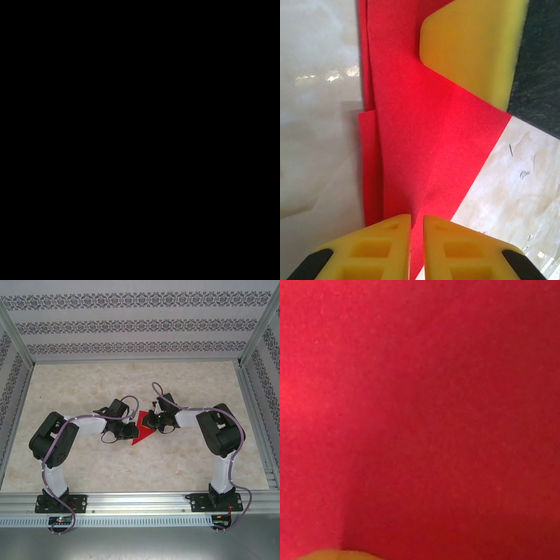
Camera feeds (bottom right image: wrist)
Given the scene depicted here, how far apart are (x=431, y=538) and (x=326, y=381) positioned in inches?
1.15

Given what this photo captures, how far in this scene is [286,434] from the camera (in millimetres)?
93

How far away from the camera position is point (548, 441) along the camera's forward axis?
0.213 feet

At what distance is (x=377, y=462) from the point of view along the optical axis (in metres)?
0.082

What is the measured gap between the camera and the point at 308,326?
3.20 inches

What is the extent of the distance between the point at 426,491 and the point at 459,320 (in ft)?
0.086

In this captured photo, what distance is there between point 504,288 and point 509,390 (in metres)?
0.012

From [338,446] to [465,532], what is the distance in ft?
0.082

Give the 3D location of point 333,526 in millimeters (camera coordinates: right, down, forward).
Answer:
(-16, 19, 93)

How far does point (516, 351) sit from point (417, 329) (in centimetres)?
1.4

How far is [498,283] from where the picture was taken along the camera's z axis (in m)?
0.061

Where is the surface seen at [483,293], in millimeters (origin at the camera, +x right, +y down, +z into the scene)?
(7, -15, 63)

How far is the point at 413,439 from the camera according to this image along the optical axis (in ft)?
0.251

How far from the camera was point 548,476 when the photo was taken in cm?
6.7

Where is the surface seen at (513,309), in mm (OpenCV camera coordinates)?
(11, -13, 62)

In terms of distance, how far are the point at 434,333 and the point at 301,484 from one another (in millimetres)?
42

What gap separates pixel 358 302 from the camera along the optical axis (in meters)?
0.074

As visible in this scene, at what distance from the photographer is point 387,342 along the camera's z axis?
0.241ft
